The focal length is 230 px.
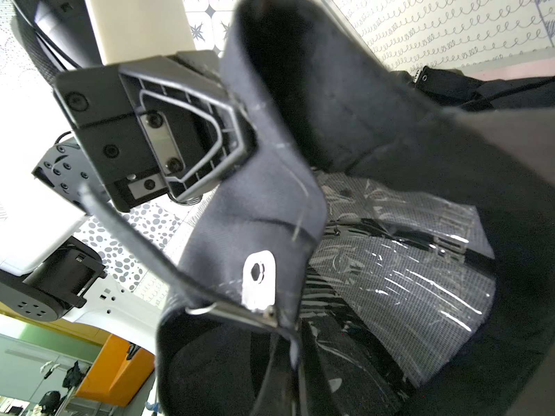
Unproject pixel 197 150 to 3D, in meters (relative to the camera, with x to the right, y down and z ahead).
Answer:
(-0.041, -0.028, 0.122)

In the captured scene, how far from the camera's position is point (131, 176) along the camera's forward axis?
0.439 feet

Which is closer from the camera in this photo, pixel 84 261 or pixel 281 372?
pixel 281 372

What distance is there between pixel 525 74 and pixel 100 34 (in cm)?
52.2

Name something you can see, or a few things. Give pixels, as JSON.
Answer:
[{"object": "buckle", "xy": [259, 276]}]

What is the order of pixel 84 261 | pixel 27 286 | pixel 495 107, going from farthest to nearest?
1. pixel 84 261
2. pixel 27 286
3. pixel 495 107

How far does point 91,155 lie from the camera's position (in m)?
0.119

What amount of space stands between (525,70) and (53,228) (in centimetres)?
66.0

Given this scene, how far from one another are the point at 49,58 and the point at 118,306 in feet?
1.165

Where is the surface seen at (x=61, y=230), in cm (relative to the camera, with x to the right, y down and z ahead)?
(-22.9, 2.2, 26.4)

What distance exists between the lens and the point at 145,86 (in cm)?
10.3

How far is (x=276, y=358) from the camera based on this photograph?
7.8cm

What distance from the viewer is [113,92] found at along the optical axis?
11.2 cm

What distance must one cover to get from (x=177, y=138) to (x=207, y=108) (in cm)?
4.1

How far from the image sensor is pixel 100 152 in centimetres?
12.1

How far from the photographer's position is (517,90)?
283 mm

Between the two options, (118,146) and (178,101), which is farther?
(118,146)

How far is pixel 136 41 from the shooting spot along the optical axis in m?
0.125
